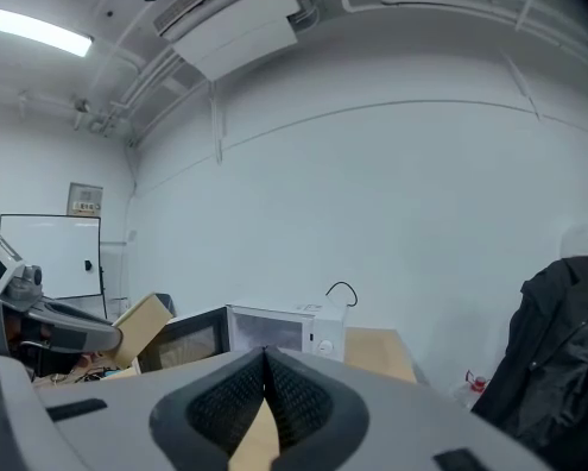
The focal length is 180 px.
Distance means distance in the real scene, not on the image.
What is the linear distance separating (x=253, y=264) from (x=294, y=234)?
34.3 centimetres

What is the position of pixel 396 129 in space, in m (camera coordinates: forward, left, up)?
(0.962, -0.621, 0.642)

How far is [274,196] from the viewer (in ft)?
3.85

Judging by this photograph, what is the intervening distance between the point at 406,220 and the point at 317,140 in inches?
28.28

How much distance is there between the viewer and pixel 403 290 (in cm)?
87.8

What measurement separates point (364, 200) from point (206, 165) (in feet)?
4.24

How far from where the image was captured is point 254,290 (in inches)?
45.41

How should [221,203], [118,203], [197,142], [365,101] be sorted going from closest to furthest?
[365,101]
[221,203]
[197,142]
[118,203]

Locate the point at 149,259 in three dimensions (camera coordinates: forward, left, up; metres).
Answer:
(1.605, 1.608, -0.240)

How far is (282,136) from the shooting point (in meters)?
1.21

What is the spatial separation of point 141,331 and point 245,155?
4.484 feet

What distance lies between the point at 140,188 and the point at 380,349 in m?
2.84

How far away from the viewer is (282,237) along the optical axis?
1130 mm

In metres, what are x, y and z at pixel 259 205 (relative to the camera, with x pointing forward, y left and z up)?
(1.205, 0.231, 0.209)

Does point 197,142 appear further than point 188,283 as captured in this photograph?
Yes

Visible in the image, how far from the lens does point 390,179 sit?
959 mm

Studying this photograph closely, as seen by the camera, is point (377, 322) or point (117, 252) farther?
point (117, 252)

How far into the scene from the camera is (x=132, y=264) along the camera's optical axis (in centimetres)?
172.5

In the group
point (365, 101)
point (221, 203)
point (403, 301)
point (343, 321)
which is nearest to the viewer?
point (343, 321)

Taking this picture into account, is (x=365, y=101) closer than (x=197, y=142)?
Yes

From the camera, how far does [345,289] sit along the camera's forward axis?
97.9 centimetres

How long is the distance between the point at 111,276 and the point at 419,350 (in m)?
3.04

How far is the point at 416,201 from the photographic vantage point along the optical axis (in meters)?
0.90
